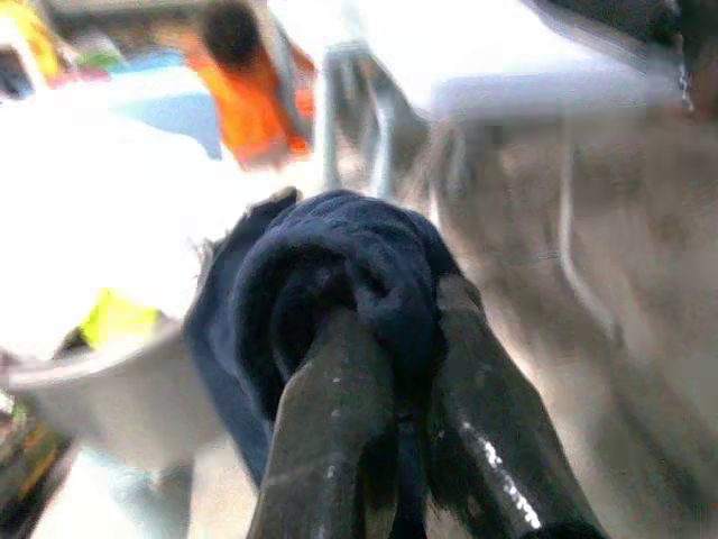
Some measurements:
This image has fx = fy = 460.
Query: I need to know if the surface at (631, 55) is closer than 1 m to the camera.
Result: Yep.
Query: what is distance of the surface at (367, 308) to the camera
(in m) A rough figure will do.
Result: Approx. 0.07 m.
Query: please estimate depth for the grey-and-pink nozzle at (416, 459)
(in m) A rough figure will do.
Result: Not in frame.
Query: Is there a dark navy garment in view?
Result: Yep.
